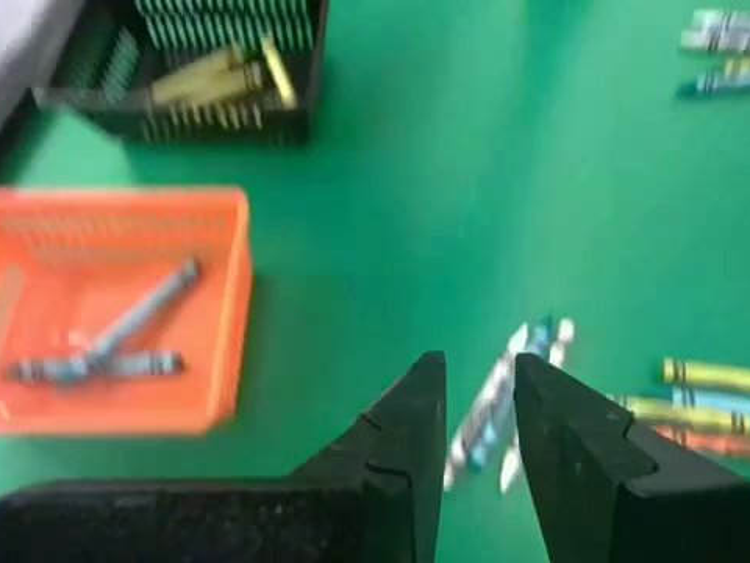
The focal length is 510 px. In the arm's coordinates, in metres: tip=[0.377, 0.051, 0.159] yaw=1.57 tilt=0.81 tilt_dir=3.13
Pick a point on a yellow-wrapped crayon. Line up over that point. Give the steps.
Yellow-wrapped crayon: pixel (686, 372)
Spot straight below the gripper: (452, 466)
Gap right in the image ≈ 0.125 m
Gap up in the image ≈ 0.047 m
Image right, in the arm's axes = (cos(yaw), sin(yaw)) = (cos(1.57), sin(1.57)) = (0.001, 1.000)
Image up, in the arm's axes = (-sin(yaw), cos(yaw)) = (-1.000, 0.001)
Move = gap right × image right + gap up × image up = 0.125 × (0.001, 1.000) + 0.047 × (-1.000, 0.001) = (-0.047, 0.125) m
Goal = tip + move = (0.377, 0.051) + (-0.047, 0.125) = (0.330, 0.176) m
Length of the move = √((-0.047)² + 0.125²) = 0.134 m
Lined up already (within 0.02 m)? 0.134 ≥ 0.02, so no
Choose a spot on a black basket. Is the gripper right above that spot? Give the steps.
Black basket: pixel (138, 38)
Spot straight below the gripper: (452, 466)
Gap right in the image ≈ -0.216 m
Gap up in the image ≈ 0.277 m
Image right, in the arm's axes = (cos(yaw), sin(yaw)) = (cos(1.57), sin(1.57)) = (0.001, 1.000)
Image up, in the arm's axes = (-sin(yaw), cos(yaw)) = (-1.000, 0.001)
Move = gap right × image right + gap up × image up = -0.216 × (0.001, 1.000) + 0.277 × (-1.000, 0.001) = (-0.277, -0.216) m
Goal = tip + move = (0.377, 0.051) + (-0.277, -0.216) = (0.100, -0.165) m
Length of the move = √((-0.277)² + (-0.216)²) = 0.351 m
Lined up (within 0.02 m)? 0.351 ≥ 0.02, so no
